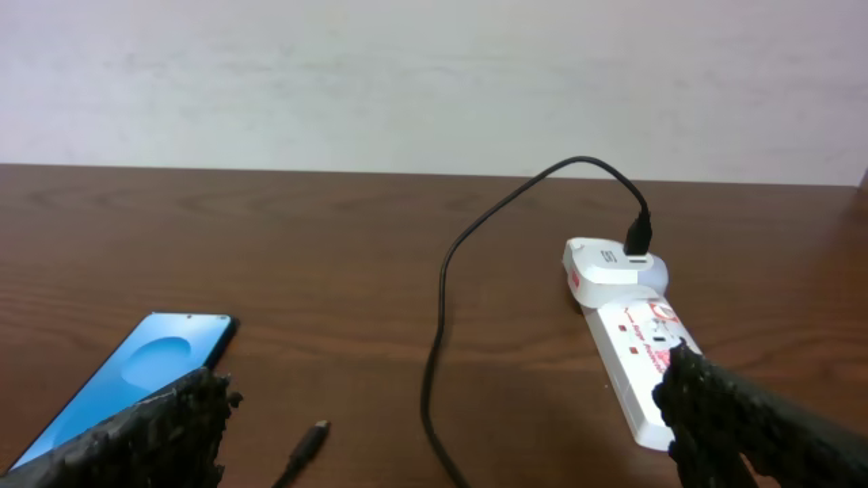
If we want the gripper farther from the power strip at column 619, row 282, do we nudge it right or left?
Left.
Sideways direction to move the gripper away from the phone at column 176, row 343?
Right.
